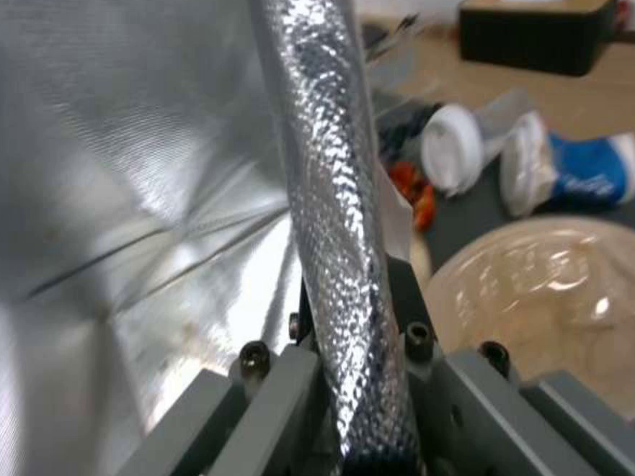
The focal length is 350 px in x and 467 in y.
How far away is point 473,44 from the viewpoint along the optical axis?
651 mm

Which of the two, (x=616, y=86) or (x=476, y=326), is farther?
(x=616, y=86)

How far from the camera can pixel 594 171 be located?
1.203 ft

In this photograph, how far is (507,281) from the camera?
0.32m

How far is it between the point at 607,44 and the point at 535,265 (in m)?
0.48

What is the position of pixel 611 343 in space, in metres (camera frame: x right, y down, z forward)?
(0.233, 0.062, 0.271)

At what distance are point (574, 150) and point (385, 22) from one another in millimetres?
632

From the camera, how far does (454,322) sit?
1.019 feet

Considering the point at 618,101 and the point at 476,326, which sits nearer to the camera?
the point at 476,326

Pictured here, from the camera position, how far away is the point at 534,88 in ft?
1.90

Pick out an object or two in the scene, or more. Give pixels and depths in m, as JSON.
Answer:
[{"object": "round lidded bowl", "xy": [551, 295], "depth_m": 0.308}]

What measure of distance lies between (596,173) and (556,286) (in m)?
0.13

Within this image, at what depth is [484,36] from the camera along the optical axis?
628 mm

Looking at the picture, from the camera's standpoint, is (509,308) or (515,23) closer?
(509,308)

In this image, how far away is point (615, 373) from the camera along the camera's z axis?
255 millimetres

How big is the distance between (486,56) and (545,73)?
10.4 centimetres

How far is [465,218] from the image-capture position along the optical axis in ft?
1.41

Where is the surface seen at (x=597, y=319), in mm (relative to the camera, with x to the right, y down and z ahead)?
(233, 51, 285)
